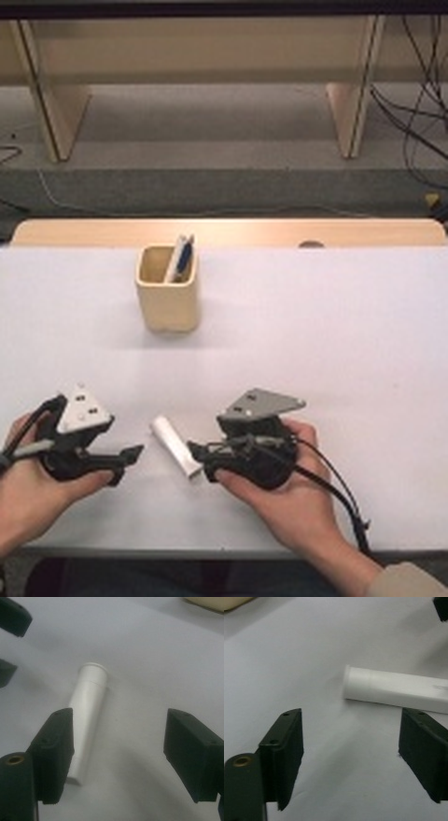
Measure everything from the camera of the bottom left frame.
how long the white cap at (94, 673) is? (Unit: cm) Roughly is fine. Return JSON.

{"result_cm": 2}

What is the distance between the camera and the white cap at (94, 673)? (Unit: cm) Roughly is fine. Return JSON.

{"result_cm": 16}

